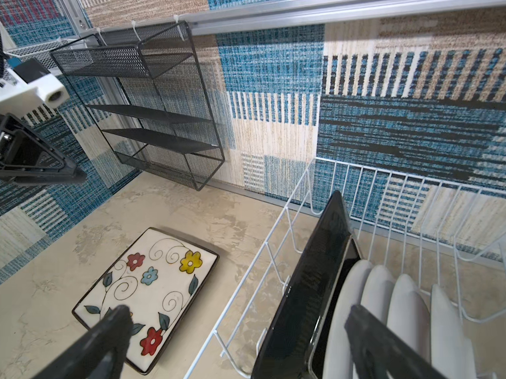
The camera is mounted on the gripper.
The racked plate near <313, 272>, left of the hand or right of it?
right

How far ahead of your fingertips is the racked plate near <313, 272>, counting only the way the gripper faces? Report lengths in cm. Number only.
9.7

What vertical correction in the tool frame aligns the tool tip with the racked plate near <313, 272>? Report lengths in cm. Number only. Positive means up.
-6.9

